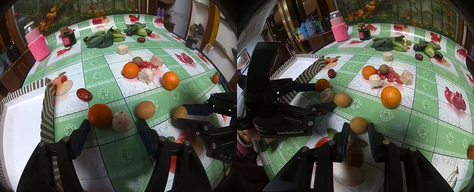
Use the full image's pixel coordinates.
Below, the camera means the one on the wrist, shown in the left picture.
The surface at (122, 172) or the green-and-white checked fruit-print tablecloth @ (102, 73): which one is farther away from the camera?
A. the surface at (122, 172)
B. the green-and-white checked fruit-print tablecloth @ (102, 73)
B. the green-and-white checked fruit-print tablecloth @ (102, 73)
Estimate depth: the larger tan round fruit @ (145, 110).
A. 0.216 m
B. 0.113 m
B. 0.113 m
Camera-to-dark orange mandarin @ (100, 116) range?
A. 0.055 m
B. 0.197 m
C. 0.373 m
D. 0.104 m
D. 0.104 m
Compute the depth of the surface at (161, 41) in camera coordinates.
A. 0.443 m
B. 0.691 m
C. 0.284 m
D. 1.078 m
C. 0.284 m
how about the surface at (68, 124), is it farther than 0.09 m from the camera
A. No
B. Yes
B. Yes
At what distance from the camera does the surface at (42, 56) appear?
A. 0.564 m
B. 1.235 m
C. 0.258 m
C. 0.258 m
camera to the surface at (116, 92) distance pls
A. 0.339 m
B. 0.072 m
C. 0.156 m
C. 0.156 m
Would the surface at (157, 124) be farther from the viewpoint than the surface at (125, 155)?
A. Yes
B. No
A. Yes
